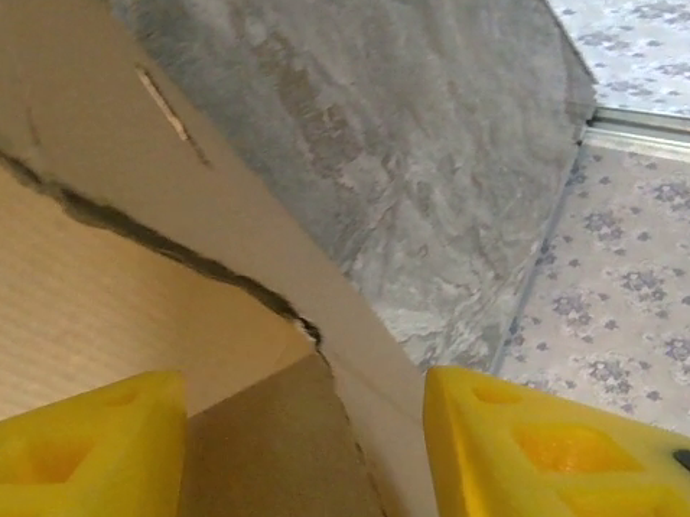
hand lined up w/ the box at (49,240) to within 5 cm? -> No
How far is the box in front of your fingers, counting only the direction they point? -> 14.7 cm
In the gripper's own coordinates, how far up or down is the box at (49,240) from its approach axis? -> Down: 6.0 cm
